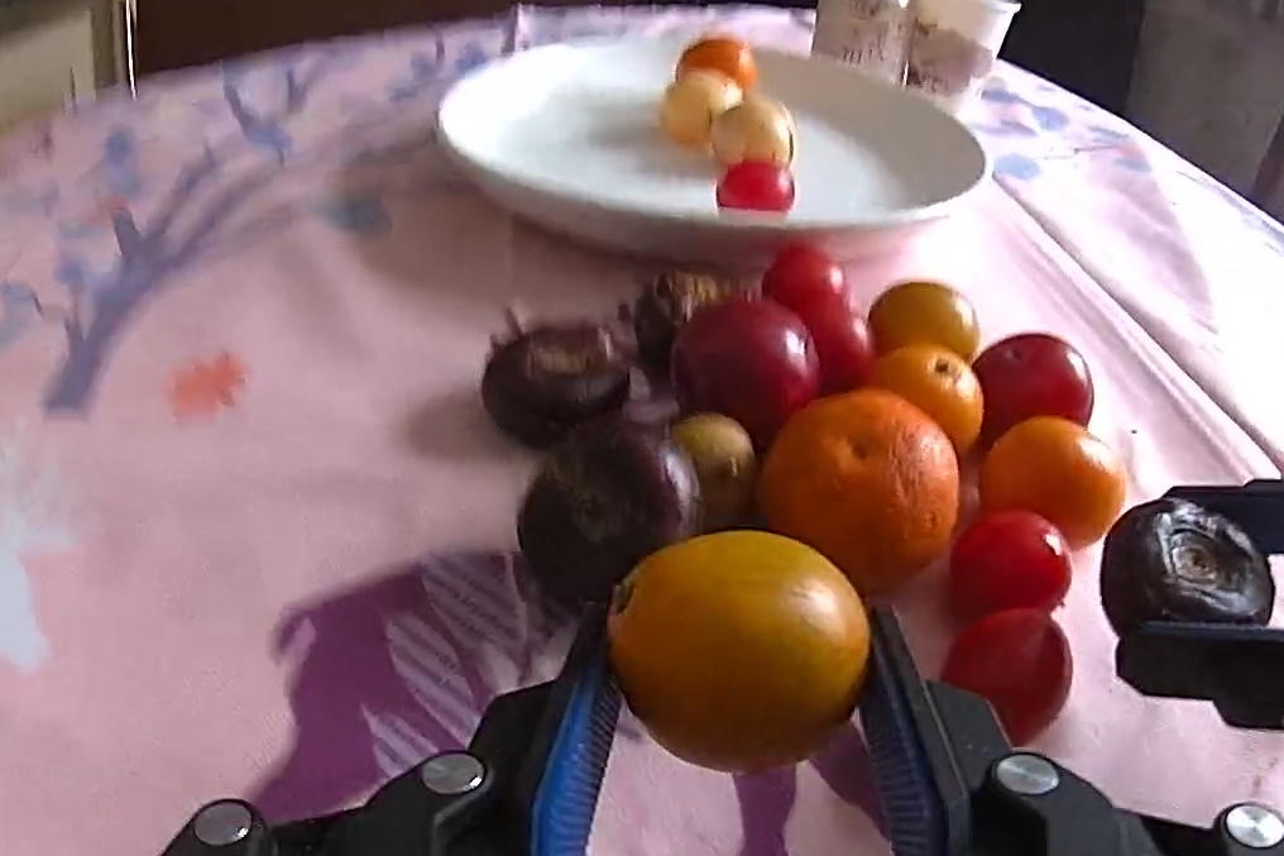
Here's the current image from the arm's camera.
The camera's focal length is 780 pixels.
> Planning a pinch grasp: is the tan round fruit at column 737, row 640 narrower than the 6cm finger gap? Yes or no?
yes
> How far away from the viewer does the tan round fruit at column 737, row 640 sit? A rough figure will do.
10cm
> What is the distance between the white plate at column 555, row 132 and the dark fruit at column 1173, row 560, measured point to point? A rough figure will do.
34cm
